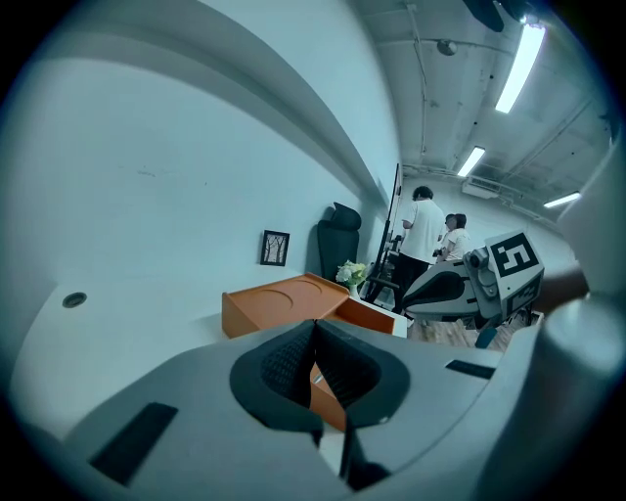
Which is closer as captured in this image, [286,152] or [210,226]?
[210,226]

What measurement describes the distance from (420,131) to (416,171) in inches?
67.75

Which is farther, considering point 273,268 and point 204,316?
point 273,268

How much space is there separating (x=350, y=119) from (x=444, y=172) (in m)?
4.336

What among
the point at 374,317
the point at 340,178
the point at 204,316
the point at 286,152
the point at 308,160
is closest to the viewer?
the point at 204,316

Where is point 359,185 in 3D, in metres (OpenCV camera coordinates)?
(0.475, -0.675, 1.451)

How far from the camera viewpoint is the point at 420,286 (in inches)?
7.72

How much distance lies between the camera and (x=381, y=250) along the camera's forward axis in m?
1.388

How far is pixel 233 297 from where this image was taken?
24.0 centimetres

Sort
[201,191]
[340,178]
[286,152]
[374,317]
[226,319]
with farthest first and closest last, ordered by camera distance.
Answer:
[340,178], [286,152], [201,191], [374,317], [226,319]

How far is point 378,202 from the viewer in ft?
6.810

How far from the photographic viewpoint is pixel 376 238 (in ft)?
9.057

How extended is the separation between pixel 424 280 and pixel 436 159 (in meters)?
4.758

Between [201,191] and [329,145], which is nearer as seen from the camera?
[201,191]

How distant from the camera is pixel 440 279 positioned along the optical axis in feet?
0.615

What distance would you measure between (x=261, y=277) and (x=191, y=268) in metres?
0.253

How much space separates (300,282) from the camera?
14.92 inches

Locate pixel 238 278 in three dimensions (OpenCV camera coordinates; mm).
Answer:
(-277, 106, 496)

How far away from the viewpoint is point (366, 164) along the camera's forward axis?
3.394 ft

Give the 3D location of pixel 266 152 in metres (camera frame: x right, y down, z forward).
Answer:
(-0.199, -0.405, 0.534)

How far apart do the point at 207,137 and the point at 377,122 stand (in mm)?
1569

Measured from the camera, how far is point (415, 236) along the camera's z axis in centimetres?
149.8

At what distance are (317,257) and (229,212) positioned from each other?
72.8 centimetres
